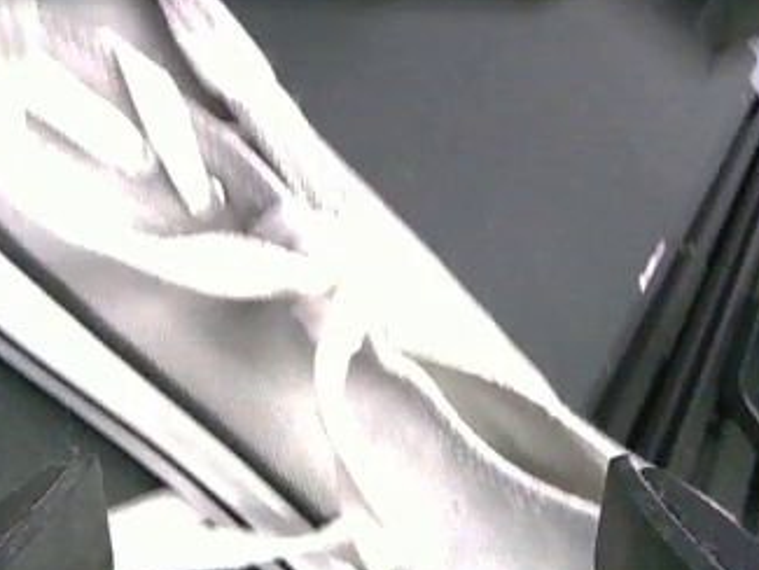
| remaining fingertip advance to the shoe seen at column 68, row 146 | 10 centimeters. |
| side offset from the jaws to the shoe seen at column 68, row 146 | Left 6 centimeters. |
